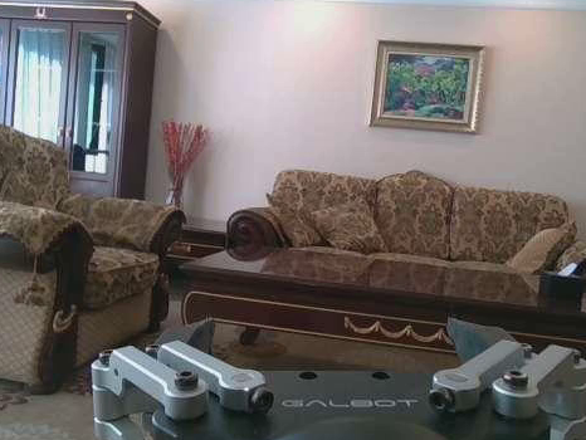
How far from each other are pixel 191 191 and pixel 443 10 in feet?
7.866

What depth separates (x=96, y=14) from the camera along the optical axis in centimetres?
364.9

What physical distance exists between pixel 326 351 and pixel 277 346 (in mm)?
256

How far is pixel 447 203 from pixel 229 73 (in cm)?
197.4

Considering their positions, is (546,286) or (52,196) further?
(52,196)

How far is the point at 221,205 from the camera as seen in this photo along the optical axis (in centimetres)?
401.1

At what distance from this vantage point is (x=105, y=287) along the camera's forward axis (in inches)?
78.19

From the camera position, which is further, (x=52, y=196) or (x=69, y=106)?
(x=69, y=106)

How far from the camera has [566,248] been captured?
2815 mm

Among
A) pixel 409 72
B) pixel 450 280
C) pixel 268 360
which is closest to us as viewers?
pixel 450 280

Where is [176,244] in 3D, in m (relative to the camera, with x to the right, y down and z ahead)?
(-0.659, 0.139, 2.826)

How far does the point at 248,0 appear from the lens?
3.881m

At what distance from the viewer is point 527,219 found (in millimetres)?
3247

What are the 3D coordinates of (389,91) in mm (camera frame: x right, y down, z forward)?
(731, -979, 3709)

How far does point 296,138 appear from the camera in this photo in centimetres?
387.2

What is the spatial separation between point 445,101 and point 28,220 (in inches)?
117.07

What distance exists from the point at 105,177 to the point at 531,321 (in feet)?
10.286

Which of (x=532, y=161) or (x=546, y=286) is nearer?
(x=546, y=286)

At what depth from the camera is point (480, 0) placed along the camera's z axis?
3.561 metres

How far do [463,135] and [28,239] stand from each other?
3.019 meters

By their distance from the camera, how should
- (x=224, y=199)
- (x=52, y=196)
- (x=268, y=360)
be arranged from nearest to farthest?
(x=268, y=360) < (x=52, y=196) < (x=224, y=199)

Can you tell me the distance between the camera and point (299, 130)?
386.2cm

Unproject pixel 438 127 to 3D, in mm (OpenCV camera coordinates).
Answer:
(1088, -693, 3650)
